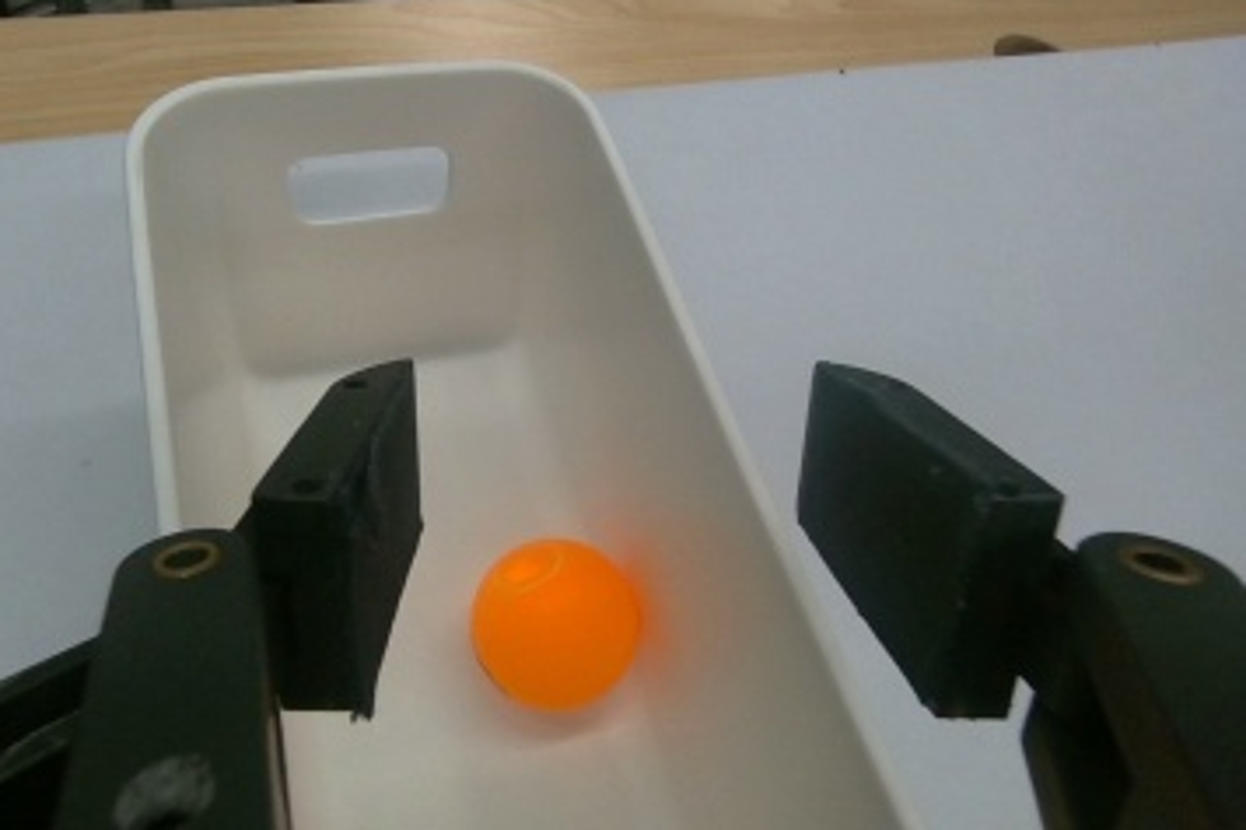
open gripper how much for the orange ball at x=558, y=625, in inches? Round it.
I'd put it at 2 inches.
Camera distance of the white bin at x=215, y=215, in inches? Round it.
Depth: 7 inches.
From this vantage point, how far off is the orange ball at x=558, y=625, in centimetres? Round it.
Depth: 19 centimetres.
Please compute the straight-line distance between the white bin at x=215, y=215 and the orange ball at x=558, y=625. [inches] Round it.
Close to 5 inches.
